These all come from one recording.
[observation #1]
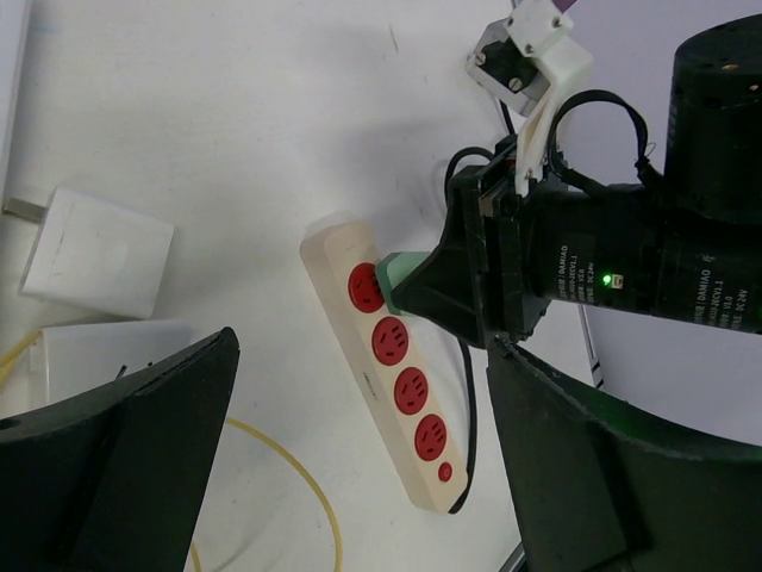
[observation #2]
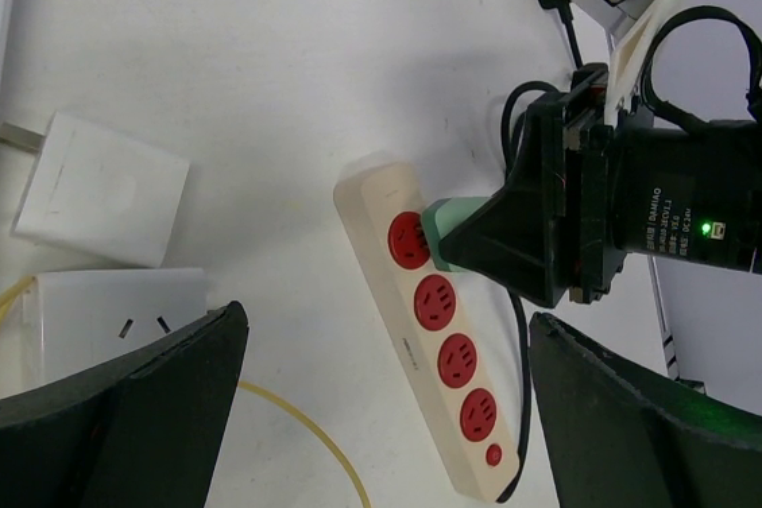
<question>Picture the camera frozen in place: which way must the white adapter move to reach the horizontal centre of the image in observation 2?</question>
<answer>Right.</answer>
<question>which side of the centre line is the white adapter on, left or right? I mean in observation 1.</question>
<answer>Left.</answer>
